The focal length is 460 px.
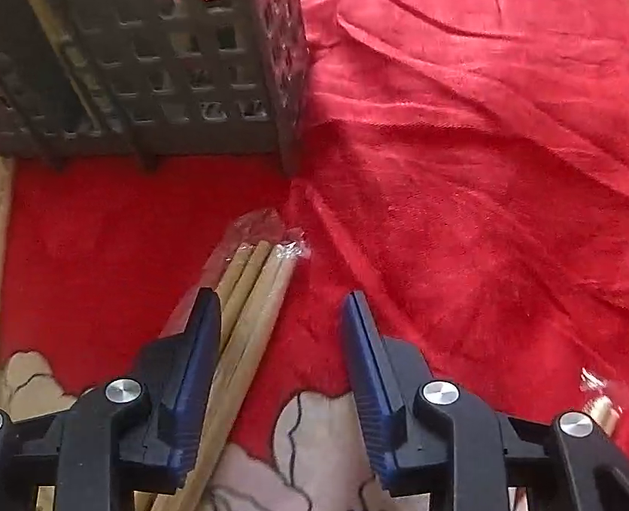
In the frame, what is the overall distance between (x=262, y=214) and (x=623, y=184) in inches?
4.81

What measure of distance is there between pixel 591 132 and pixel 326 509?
142 millimetres

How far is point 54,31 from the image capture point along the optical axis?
0.12 metres

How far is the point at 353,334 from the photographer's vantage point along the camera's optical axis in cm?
10.6

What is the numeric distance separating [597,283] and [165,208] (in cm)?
14.6

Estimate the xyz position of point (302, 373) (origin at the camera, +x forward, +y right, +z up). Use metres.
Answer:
(0.125, -0.003, -0.033)

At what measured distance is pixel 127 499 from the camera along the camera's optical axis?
0.198 ft

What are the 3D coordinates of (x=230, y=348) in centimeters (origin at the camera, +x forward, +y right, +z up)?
(12.9, -2.4, -2.7)

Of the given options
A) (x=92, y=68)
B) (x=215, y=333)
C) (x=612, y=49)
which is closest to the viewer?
(x=215, y=333)

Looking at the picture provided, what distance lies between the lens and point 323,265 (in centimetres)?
14.0

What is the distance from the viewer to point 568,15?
17.5cm

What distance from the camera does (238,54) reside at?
0.405 ft

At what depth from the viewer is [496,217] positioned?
0.438ft

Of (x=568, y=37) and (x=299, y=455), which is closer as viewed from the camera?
(x=299, y=455)

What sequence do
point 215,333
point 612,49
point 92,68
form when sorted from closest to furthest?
point 215,333, point 92,68, point 612,49

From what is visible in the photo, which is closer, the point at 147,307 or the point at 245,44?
the point at 245,44

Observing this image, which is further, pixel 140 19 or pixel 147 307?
pixel 147 307

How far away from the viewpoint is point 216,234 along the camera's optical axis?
0.15m

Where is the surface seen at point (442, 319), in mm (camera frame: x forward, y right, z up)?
(126, 36, -18)

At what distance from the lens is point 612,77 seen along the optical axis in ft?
0.47

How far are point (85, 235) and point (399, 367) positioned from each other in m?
0.12

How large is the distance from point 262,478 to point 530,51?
17.9 centimetres
